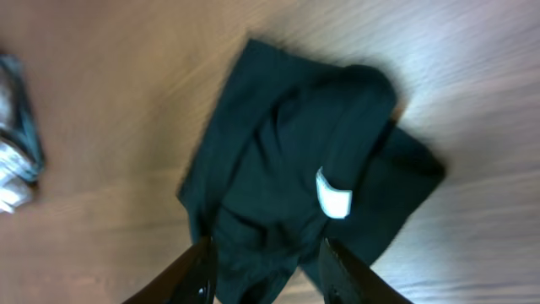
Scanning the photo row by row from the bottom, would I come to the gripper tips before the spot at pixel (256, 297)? nope
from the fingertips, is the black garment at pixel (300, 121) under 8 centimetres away nope
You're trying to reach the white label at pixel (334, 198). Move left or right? right
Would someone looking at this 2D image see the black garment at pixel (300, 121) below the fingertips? nope
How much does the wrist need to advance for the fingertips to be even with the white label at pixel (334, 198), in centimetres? approx. 9.9 centimetres
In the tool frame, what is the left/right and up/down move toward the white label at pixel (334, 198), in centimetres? 4.9 centimetres to the right, 4.6 centimetres down
